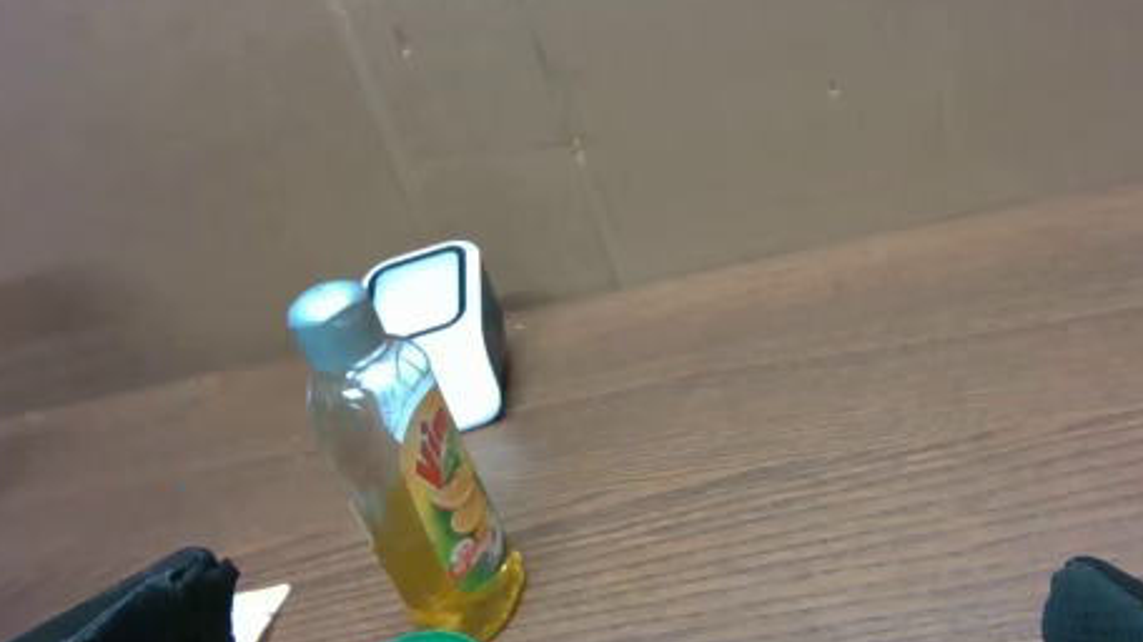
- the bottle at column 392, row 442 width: 4.9 centimetres
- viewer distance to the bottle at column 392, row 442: 31.5 centimetres
